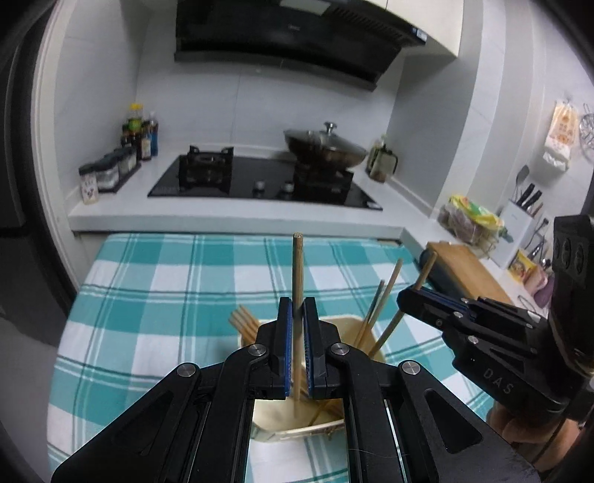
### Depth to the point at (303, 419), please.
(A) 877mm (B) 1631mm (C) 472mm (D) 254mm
(D)

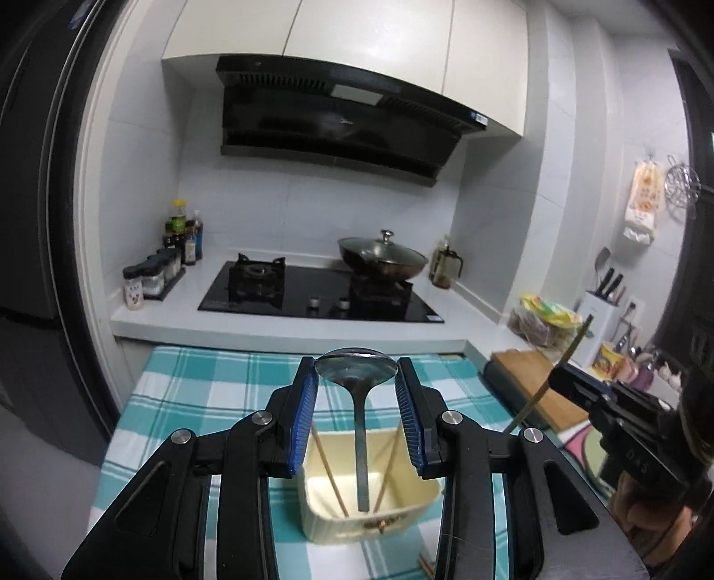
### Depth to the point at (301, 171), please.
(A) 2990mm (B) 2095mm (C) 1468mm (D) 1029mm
(D)

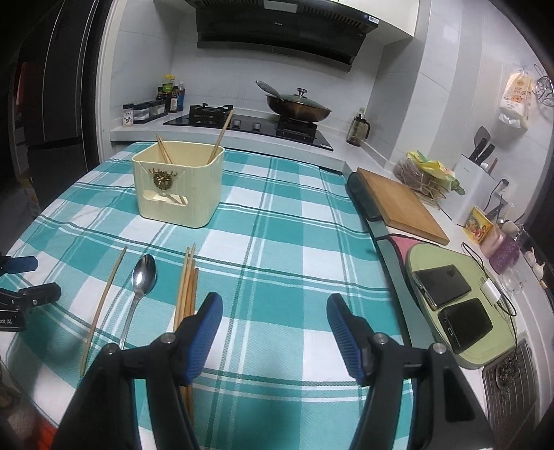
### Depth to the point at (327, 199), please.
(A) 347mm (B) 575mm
(B)

